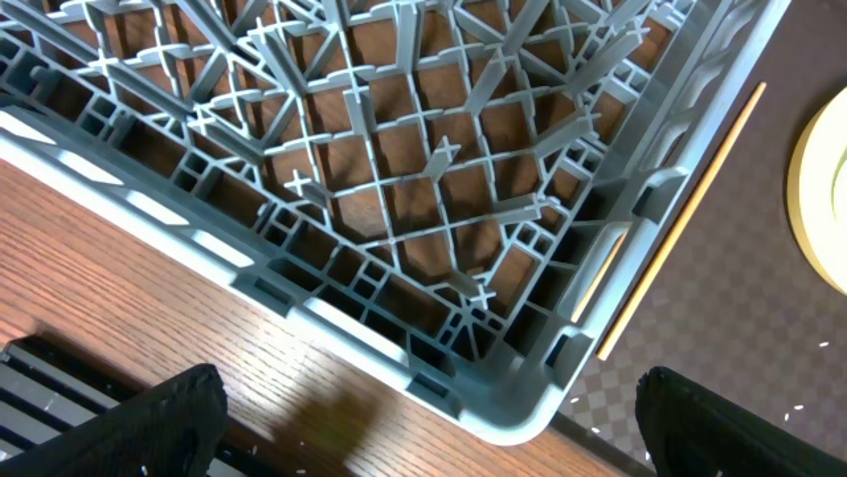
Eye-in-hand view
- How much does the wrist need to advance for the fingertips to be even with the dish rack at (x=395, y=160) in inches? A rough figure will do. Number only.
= 9
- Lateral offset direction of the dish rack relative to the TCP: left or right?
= left
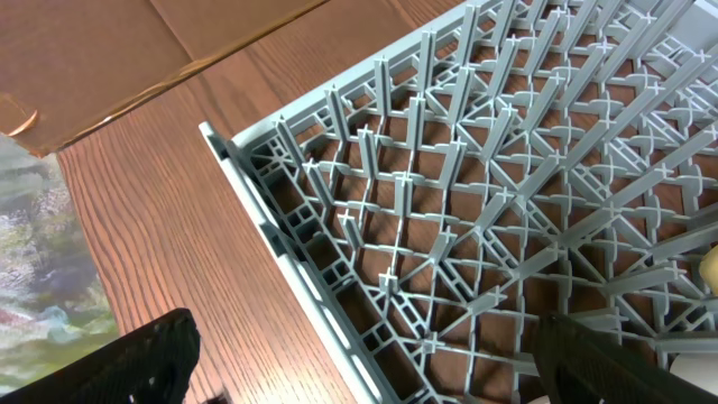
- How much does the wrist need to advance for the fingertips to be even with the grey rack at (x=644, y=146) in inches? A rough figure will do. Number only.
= 11
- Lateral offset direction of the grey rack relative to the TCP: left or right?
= right
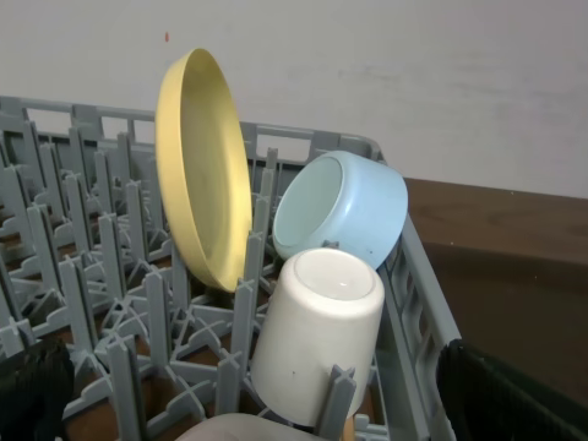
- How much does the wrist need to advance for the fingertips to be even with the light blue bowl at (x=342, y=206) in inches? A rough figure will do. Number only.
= 7
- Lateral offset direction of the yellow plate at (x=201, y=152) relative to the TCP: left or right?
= left
